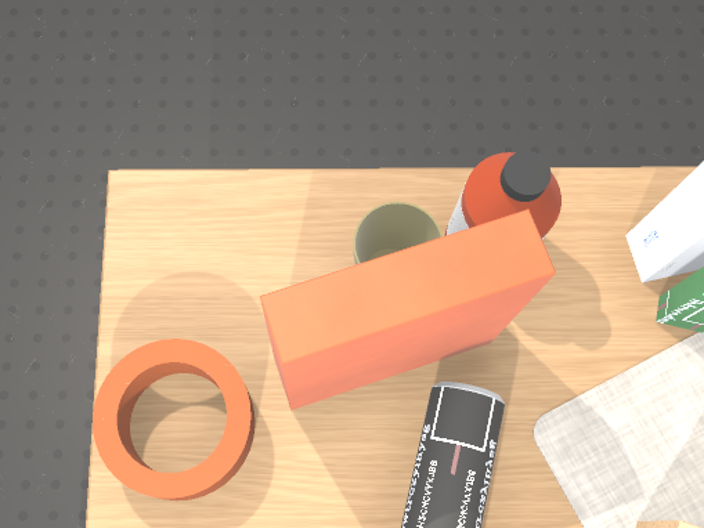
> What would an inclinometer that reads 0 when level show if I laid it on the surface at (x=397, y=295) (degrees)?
0 deg
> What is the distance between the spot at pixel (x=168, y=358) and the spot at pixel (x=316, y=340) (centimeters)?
19 centimetres
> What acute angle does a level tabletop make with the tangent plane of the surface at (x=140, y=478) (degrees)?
0 deg
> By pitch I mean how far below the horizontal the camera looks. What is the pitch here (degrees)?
74 deg
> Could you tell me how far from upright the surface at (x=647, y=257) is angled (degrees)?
0 deg
